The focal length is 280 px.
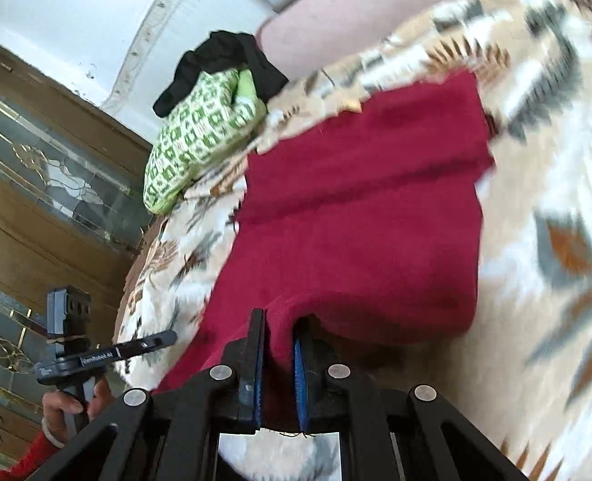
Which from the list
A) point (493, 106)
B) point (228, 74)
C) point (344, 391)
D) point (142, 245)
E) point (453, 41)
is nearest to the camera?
point (344, 391)

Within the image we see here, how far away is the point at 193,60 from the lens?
0.646 meters

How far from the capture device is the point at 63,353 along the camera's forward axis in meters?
0.200

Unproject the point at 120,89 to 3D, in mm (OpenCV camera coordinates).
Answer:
(-846, -758, 1033)

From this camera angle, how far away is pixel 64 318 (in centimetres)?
21.5

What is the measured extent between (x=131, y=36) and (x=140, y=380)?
122.4 centimetres

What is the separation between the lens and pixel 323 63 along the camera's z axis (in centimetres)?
53.0

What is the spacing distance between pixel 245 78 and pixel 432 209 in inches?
26.06

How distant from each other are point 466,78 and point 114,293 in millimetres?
1343

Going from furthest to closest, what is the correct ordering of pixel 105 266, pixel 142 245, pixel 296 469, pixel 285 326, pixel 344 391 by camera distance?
pixel 105 266
pixel 142 245
pixel 296 469
pixel 285 326
pixel 344 391

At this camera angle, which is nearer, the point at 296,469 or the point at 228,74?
the point at 296,469

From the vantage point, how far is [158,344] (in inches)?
11.24

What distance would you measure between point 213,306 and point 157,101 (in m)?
0.689

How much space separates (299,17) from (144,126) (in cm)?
106.3

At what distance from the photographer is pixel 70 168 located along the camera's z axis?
0.950 meters

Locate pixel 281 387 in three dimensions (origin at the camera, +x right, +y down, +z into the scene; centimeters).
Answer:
(-0.4, 5.3, 9.2)

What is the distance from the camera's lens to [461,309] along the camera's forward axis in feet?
0.563

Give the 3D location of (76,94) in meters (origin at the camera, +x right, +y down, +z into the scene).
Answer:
(-1.073, -0.747, 0.930)

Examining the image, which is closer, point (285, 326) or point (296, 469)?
point (285, 326)

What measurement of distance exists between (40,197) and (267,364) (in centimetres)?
134.8

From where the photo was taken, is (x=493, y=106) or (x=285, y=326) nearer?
(x=285, y=326)

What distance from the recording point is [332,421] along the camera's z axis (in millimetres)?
65

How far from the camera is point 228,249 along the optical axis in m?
0.464
